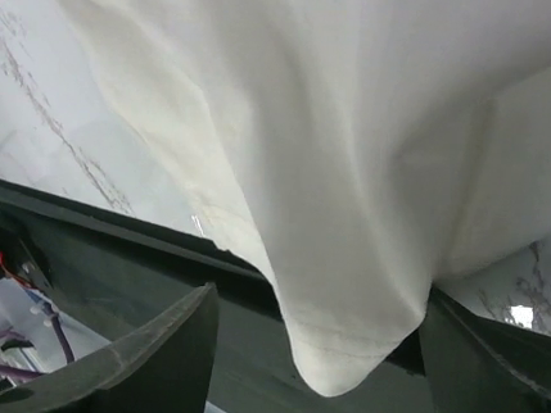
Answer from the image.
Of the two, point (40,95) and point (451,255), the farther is point (40,95).
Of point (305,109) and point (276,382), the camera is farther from point (276,382).
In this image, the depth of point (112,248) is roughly 310mm.
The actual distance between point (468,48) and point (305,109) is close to 47mm.
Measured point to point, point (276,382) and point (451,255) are 152mm apart.
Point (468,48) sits 90mm from the camera.
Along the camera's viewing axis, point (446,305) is 119mm out.
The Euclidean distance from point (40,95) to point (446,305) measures 220mm.
